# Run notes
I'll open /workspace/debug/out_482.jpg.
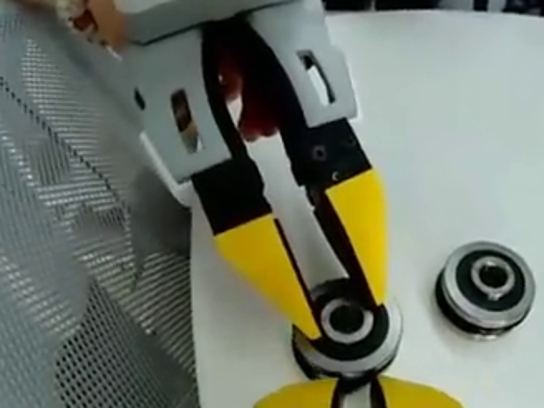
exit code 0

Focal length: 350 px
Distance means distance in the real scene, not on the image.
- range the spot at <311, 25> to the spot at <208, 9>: 4.2cm
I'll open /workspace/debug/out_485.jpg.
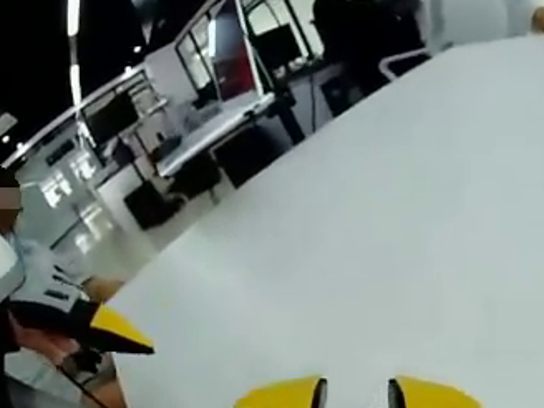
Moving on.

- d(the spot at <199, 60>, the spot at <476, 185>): 504.3cm
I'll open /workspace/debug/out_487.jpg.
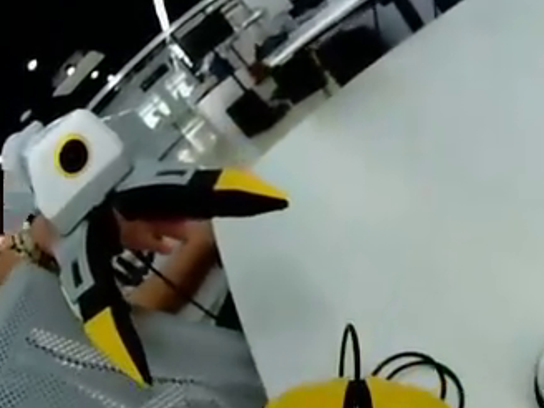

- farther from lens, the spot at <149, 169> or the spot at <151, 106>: the spot at <151, 106>
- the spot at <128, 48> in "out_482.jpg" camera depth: 11.7cm
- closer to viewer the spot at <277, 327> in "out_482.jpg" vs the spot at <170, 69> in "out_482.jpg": the spot at <170, 69> in "out_482.jpg"
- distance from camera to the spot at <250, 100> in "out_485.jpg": 69.5cm
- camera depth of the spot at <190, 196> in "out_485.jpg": 351.1cm
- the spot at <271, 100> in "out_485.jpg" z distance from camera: 66.2cm
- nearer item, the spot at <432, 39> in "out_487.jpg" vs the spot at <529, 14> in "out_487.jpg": the spot at <529, 14> in "out_487.jpg"
